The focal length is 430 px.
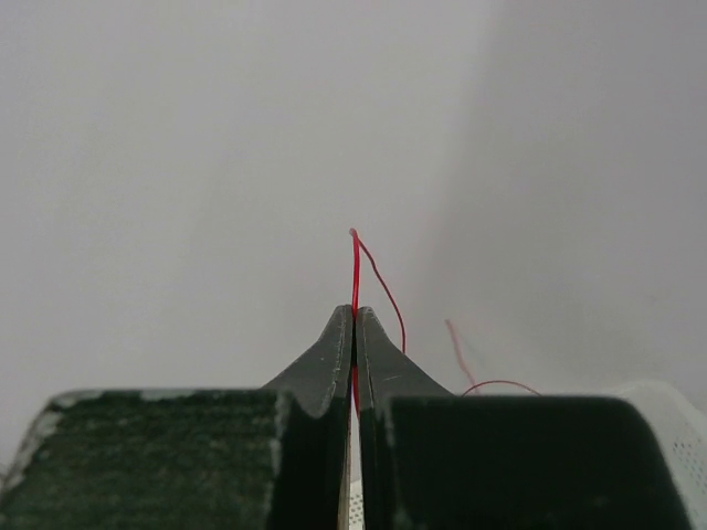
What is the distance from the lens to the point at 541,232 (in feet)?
1.41

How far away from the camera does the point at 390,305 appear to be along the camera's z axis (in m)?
0.48

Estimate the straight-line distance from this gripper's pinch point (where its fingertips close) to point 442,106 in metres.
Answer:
0.28

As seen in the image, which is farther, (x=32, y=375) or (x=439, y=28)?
(x=32, y=375)

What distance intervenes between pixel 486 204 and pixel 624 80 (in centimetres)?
14.8

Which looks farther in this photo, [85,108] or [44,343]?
[44,343]

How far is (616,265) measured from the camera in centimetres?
44.8

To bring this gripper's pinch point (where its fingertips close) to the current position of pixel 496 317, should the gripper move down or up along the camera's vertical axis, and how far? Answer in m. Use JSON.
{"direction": "down", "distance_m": 0.040}

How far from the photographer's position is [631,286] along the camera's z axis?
46.2 cm

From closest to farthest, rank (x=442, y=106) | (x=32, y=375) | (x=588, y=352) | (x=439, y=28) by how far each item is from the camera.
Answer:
(x=439, y=28) < (x=442, y=106) < (x=588, y=352) < (x=32, y=375)

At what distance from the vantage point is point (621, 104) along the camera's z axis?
0.36 metres

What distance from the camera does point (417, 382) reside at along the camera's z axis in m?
0.08

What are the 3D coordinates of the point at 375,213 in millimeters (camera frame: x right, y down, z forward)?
(16, -53, 422)

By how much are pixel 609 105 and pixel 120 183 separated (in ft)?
1.46

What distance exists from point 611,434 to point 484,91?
1.225ft

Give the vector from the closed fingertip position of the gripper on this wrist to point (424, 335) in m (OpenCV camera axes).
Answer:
(0.079, 0.062, 0.356)

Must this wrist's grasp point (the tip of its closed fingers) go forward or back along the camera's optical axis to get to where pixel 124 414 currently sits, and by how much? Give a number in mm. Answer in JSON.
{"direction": "back", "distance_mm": 117}

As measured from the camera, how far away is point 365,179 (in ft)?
1.32

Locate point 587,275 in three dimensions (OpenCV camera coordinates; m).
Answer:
(0.243, 0.008, 0.456)

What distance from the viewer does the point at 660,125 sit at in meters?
0.37

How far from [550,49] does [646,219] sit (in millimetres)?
198

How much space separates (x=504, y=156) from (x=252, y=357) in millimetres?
365

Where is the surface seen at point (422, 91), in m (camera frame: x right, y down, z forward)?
(0.054, -0.147, 0.359)

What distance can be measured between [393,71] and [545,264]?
249 mm

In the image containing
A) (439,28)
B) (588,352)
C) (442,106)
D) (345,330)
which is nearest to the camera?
(345,330)

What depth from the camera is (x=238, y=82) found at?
0.36m

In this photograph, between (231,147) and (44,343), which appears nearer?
(231,147)
